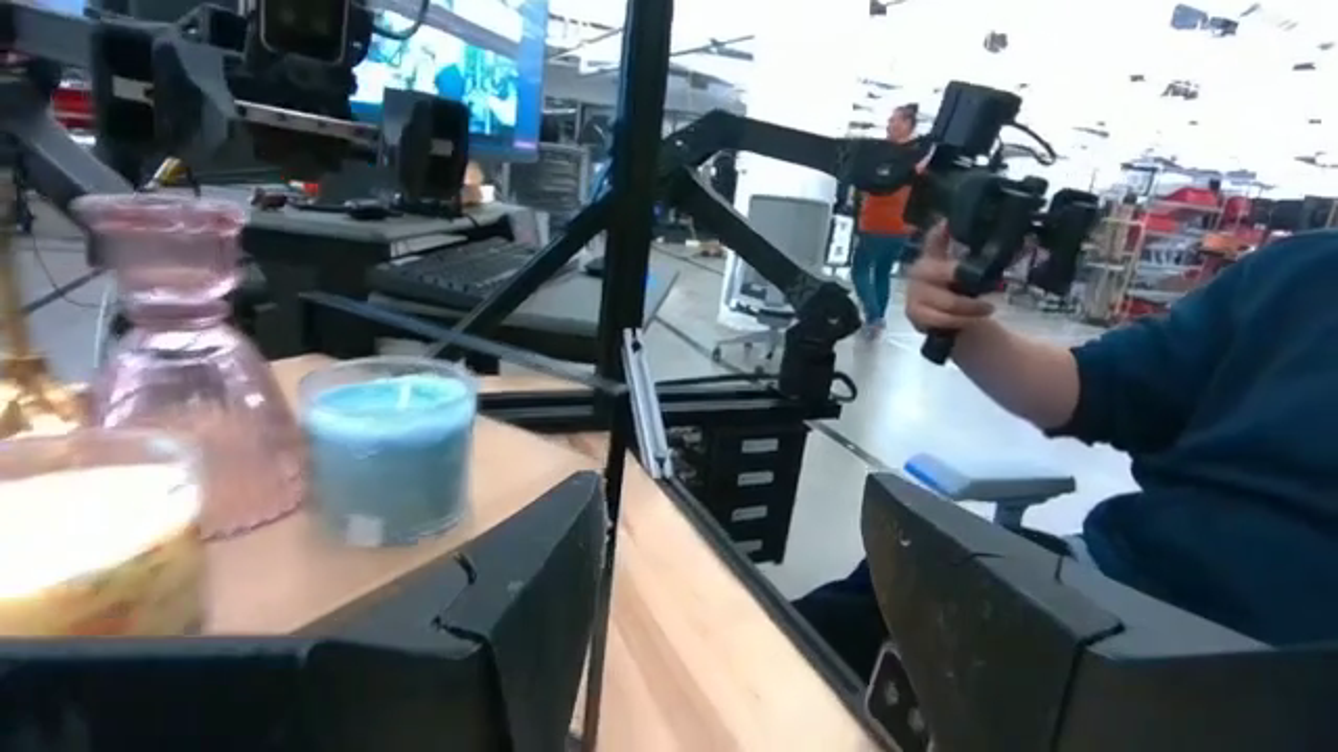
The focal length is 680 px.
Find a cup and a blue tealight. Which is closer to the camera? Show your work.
Cup: at (99, 483), depth ~ 13.8 cm
Blue tealight: at (387, 427), depth ~ 18.3 cm
Comparison: 13.8 < 18.3
Answer: cup
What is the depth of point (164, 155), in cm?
36.5
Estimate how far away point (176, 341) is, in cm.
18.7
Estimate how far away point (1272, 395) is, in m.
0.523
